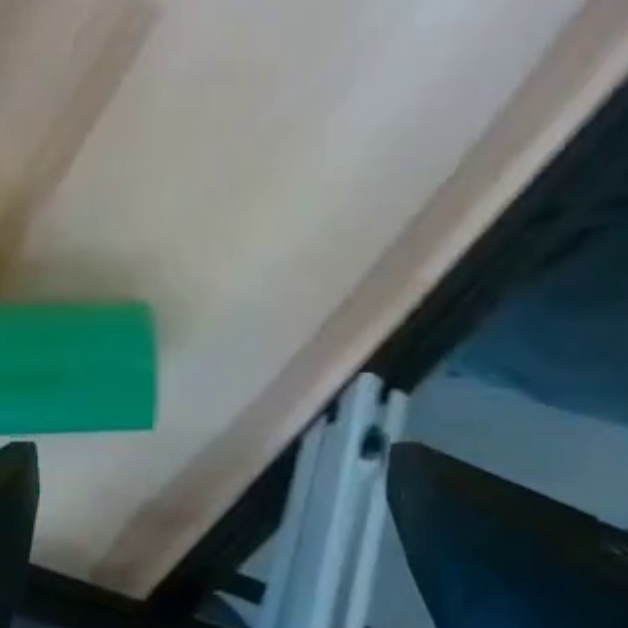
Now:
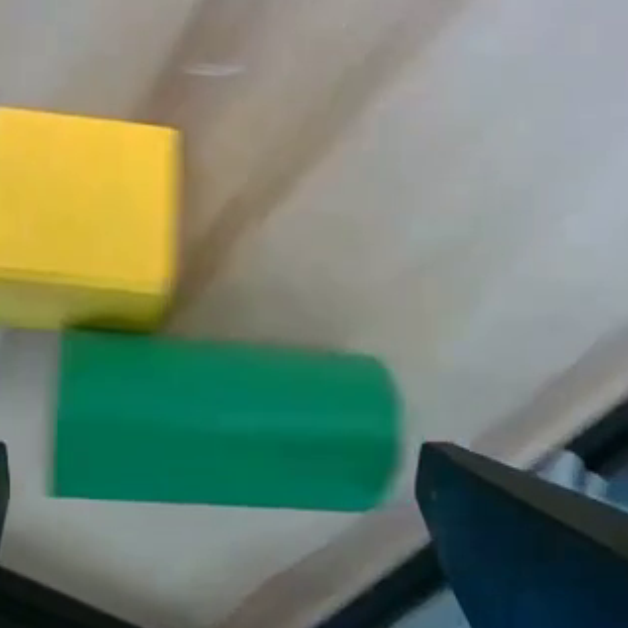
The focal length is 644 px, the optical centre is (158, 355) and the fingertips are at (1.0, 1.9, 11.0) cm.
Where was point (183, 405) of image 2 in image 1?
out of view
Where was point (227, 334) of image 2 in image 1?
[39, 296]
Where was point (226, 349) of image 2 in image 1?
[14, 309]
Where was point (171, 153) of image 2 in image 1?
out of view
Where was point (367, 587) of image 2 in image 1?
[223, 512]
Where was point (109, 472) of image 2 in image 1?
out of view
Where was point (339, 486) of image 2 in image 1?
[117, 406]
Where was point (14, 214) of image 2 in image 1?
out of view
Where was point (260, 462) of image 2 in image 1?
[42, 395]
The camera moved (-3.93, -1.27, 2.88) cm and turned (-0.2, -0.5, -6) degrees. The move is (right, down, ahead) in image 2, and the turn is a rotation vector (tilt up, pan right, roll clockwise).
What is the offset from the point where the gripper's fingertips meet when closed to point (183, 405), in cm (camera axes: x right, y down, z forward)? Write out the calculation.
Same point in image 1: out of view, so can't triangulate
Estimated depth ≈ 10.2 cm
Right of the camera = (x − centre x) × depth ÷ focal length = (183 − 158) × 10.2 ÷ 644 = 0.4 cm
Down from the camera = (y − centre y) × depth ÷ focal length = (405 − 355) × 10.2 ÷ 644 = 0.8 cm
Offset = (right, down, depth) − fingertips = (0.4, 0.8, 10.2) − (1.0, 1.9, 11.0) = (-0.6, -1.1, -0.8) cm
Would the fingertips close on that exact spot? maybe
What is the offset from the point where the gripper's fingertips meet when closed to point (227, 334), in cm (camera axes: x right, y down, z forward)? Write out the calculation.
Same point in image 1: (39, 296)
Lens distortion: small
Corrected for the turn = (39, 296) rotated by (0.2, 0.5, 6) degrees = (52, 282)
Shift in x = 52 − 227 = -175 px
Pixels from centre = 52 − 158 = -106 px
Depth = (focal length × move right − pixels from centre × move ahead) ÷ shift = (644 × (-3.93) − (-106) × 2.88) ÷ (-175) = (-2530.92 − (-305.28)) ÷ (-175) = -2225.64 ÷ (-175) = 12.7 cm
Right of the camera = (x − centre x) × depth ÷ focal length = (227 − 158) × 12.7 ÷ 644 = 1.4 cm
Down from the camera = (y − centre y) × depth ÷ focal length = (334 − 355) × 12.7 ÷ 644 = -0.4 cm
Offset = (right, down, depth) − fingertips = (1.4, -0.4, 12.7) − (1.0, 1.9, 11.0) = (0.4, -2.3, 1.7) cm
Would the fingertips close on that exact spot? no
